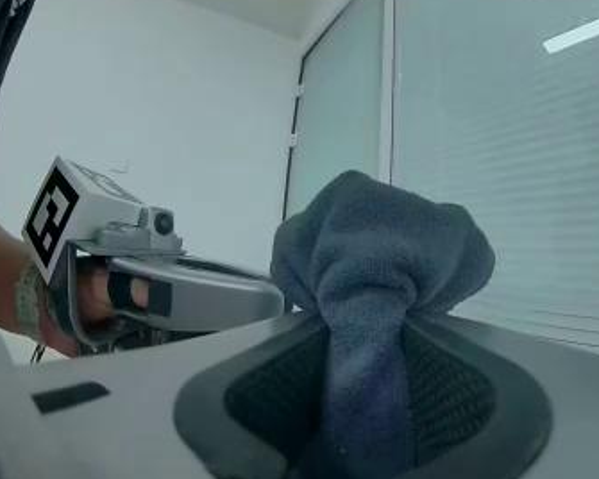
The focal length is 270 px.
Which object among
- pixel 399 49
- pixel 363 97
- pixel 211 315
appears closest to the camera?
pixel 211 315

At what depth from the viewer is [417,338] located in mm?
89

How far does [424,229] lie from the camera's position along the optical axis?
0.316 feet

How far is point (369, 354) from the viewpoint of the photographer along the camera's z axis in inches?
3.92

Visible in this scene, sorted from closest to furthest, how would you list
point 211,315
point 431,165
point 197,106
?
point 211,315, point 431,165, point 197,106

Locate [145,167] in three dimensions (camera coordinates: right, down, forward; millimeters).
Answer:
(-820, -341, 1356)

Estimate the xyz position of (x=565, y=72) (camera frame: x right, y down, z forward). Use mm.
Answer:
(446, -266, 257)

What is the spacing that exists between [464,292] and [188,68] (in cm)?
175.7

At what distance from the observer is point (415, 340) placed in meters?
0.091

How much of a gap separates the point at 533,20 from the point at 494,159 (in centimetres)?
31.0

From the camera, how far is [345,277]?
0.098m

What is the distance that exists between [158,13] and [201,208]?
121.5cm

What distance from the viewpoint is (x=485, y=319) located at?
17.82 inches

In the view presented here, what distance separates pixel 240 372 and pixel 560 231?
1.613ft

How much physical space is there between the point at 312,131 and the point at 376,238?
1.308 meters

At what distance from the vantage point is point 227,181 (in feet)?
4.942

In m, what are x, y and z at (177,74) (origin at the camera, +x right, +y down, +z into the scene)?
(-0.741, -0.890, 1.348)

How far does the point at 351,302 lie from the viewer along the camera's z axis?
0.324 ft

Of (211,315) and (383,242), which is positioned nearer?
(383,242)

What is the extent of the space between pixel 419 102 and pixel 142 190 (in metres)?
1.372

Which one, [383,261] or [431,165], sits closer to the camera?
[383,261]

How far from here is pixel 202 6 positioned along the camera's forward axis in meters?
1.324

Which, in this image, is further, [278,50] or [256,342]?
[278,50]
